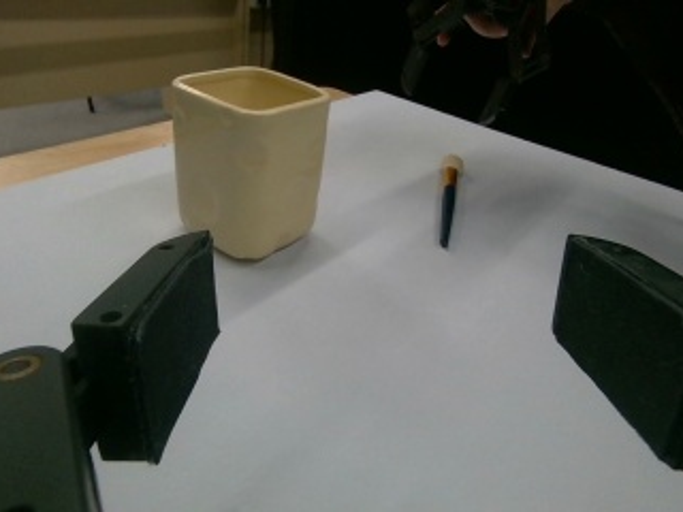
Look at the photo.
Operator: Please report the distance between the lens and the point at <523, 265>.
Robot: about 0.380m
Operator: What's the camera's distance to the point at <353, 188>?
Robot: about 0.451m
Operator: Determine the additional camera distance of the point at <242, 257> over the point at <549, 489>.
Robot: about 0.100m
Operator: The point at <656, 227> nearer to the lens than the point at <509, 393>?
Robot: no
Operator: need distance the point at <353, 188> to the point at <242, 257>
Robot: about 0.166m
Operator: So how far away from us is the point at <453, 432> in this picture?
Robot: about 0.241m
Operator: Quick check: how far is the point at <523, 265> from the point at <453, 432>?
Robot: about 0.187m
